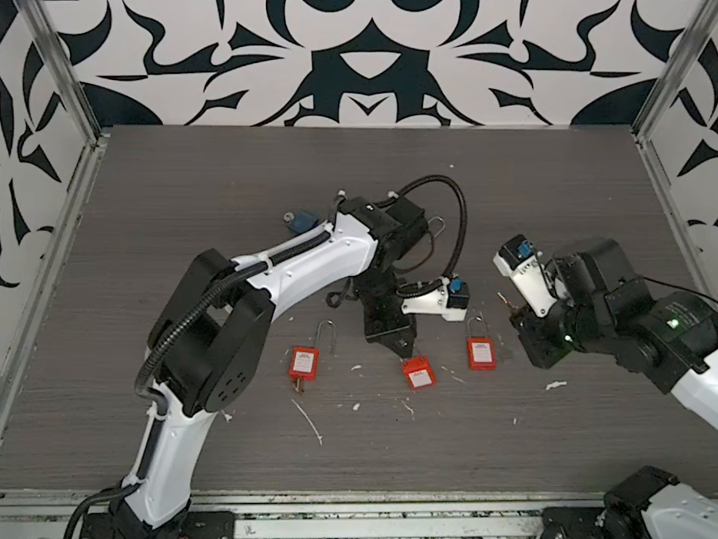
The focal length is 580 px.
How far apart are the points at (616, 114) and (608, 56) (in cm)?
16.0
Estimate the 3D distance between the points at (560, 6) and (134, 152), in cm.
89.4
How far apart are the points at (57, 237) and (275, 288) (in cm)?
76.1
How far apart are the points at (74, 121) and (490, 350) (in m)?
0.939
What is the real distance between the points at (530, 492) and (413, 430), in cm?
17.6
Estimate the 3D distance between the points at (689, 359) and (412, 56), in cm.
79.8
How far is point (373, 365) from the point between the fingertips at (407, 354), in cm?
8.1
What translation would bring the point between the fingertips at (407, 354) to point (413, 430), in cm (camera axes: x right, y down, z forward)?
0.8, 11.0, -0.5
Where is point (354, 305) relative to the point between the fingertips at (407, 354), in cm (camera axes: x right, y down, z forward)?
-7.9, -8.5, -6.5
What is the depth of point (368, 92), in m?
1.234
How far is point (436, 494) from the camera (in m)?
0.812
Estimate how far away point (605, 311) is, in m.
0.569
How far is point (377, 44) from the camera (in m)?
1.137
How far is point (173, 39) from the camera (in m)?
1.129
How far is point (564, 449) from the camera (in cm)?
83.7
